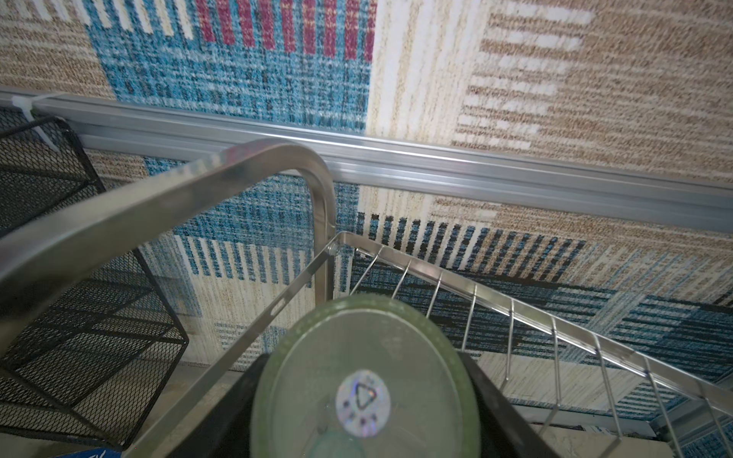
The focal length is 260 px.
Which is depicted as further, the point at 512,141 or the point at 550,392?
the point at 550,392

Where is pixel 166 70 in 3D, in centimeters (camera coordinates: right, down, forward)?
(-15.5, -11.5, 20.4)

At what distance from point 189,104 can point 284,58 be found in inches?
3.69

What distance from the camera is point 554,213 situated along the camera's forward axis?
0.844 feet

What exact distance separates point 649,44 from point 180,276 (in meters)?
0.501

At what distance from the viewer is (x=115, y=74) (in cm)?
20.8

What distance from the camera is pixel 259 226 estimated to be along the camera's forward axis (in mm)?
293

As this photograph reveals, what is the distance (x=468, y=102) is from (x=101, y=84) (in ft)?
0.984

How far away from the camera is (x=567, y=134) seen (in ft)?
0.695

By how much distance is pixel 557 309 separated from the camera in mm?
334

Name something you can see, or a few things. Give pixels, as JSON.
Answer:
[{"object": "green cup", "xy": [363, 349]}, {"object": "dish rack", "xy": [436, 270]}]

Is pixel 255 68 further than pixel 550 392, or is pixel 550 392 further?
pixel 550 392

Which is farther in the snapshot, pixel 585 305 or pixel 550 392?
pixel 550 392

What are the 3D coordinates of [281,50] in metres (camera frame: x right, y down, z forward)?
(-0.060, -0.122, 0.191)

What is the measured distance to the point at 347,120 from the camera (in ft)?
0.713

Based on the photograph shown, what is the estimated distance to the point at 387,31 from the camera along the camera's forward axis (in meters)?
0.180

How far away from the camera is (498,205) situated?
25.7 centimetres

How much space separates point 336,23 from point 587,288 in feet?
1.236
